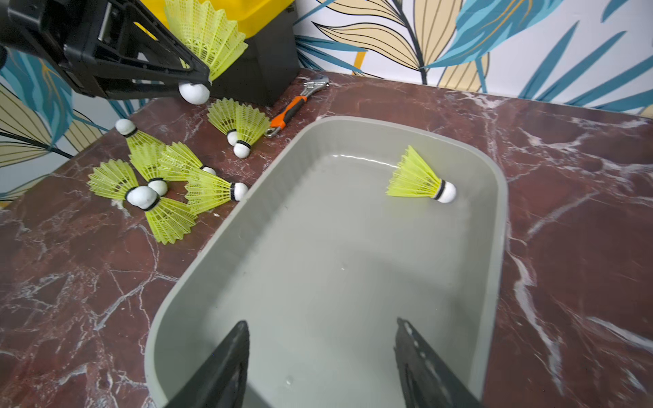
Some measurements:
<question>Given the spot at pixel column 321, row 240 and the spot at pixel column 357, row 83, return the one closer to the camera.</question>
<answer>The spot at pixel column 321, row 240</answer>
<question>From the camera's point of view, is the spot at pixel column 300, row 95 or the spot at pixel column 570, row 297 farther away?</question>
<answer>The spot at pixel column 300, row 95</answer>
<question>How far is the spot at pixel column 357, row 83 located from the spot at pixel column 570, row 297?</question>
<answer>Roughly 0.452m</answer>
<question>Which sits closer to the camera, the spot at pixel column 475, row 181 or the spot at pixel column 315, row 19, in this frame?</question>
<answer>The spot at pixel column 475, row 181</answer>
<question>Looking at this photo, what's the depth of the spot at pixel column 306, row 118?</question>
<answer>Roughly 0.452m</answer>
